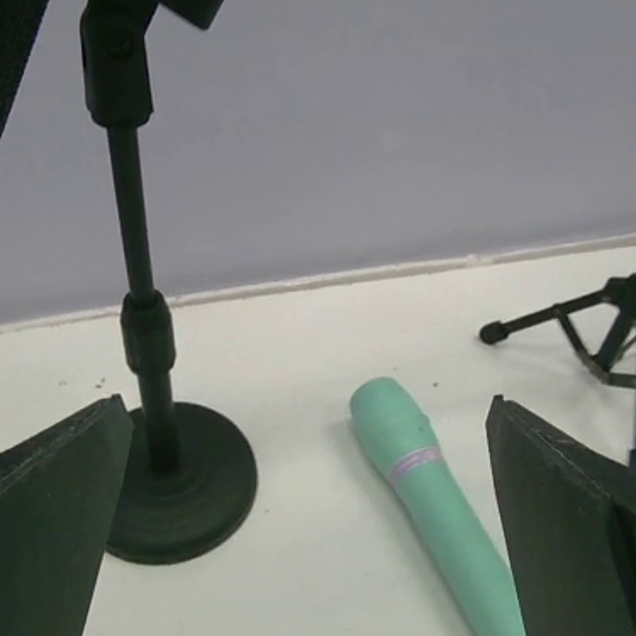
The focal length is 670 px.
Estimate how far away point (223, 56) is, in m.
0.429
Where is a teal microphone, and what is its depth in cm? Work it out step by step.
Position in the image: (392, 429)
Opposite edges: (438, 567), (488, 537)
Apparent size = √((488 - 438)² + (567 - 537)²) = 58 px
True size ≈ 3.2 cm
Distance from the camera = focal length · true size / apparent size = 670 · 3.2 / 58 = 37.0 cm
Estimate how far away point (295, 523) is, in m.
0.399
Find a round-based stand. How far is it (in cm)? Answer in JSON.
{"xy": [173, 518], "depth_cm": 37.8}
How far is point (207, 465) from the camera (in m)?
0.405
